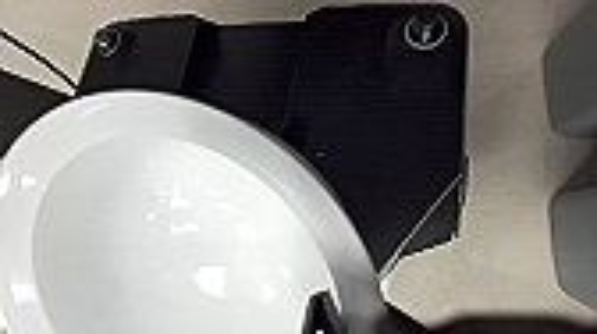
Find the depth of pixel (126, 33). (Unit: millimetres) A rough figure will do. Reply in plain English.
Pixel (126, 33) sits about 582 mm away.
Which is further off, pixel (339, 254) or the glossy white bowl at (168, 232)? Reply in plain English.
The glossy white bowl at (168, 232) sits farther back.
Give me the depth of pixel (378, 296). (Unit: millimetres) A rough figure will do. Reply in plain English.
About 136 mm.
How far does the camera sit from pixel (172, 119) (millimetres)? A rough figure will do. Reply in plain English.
150 mm.
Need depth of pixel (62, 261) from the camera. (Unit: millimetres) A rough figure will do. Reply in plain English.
162 mm or so.
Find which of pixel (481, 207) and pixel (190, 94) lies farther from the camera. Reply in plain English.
Pixel (481, 207) is more distant.
